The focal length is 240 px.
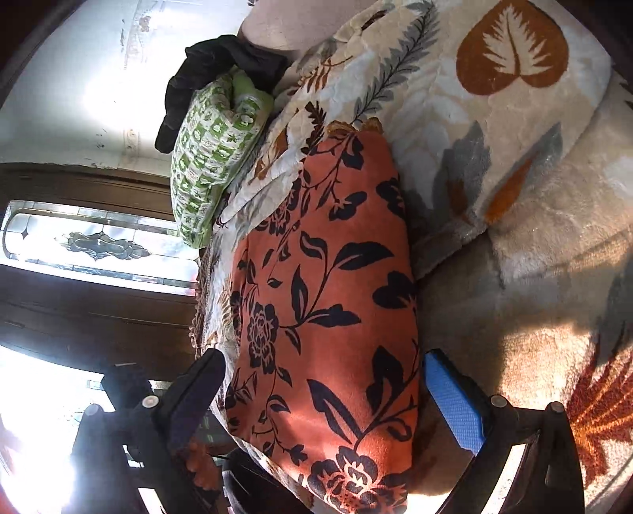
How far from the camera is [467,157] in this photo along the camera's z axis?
124mm

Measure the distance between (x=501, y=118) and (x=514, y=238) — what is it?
0.09 m

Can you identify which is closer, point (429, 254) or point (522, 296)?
point (522, 296)

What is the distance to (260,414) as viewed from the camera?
0.21 metres

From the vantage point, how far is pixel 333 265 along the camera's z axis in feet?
0.48

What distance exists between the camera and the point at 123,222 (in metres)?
0.87

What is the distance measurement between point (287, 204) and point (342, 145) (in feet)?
0.29

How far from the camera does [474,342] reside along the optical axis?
0.361 ft

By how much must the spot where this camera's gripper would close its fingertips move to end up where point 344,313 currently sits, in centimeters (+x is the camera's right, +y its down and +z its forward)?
(1.2, -1.7, 0.2)

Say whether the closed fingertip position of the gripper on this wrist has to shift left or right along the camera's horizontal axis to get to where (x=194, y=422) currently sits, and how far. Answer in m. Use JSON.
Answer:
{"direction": "left", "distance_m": 0.048}

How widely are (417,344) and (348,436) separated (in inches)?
2.49

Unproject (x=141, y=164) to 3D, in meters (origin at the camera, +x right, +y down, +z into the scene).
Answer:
(-0.936, -0.592, 0.904)

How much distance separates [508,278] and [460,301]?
0.104 ft

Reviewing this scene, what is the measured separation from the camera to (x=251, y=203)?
44.4cm

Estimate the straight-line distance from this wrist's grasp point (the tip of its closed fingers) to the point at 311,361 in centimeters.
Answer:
2.4

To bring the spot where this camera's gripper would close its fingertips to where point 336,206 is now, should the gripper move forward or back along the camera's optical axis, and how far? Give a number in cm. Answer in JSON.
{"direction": "forward", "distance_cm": 2.7}

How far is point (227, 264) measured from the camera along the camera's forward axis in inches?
20.63

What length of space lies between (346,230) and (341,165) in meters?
0.05

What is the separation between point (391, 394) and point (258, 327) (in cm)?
14.6

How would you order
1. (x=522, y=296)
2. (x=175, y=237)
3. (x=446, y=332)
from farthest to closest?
(x=175, y=237) → (x=446, y=332) → (x=522, y=296)

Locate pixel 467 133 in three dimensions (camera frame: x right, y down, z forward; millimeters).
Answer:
(101, -100, 123)

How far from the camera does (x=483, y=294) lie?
0.362 ft

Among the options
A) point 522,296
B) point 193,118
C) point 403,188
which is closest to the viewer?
point 522,296

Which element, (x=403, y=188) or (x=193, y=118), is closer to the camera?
(x=403, y=188)

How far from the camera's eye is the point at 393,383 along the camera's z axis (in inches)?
4.32

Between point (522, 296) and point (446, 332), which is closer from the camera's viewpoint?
point (522, 296)

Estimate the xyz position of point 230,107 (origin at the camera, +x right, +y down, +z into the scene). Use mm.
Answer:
(-191, -358, 391)
